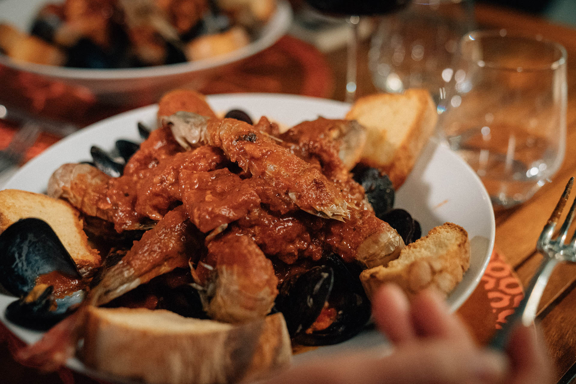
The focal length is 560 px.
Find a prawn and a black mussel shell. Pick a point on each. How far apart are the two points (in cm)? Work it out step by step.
Prawn: at (261, 160), depth ≈ 30.4 cm
Black mussel shell: at (343, 305), depth ≈ 28.4 cm
Offset in the image plane ≈ 8.5 cm
Depth offset = 30.4 - 28.4 = 2.0 cm
Total distance = sqrt(offset in the image plane^2 + depth offset^2) = sqrt(8.5^2 + 2.0^2) = 8.7 cm
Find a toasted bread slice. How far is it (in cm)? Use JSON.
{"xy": [425, 263], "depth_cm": 27.2}
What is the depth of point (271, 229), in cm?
29.5
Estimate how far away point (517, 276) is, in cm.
34.4
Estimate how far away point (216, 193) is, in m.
0.296
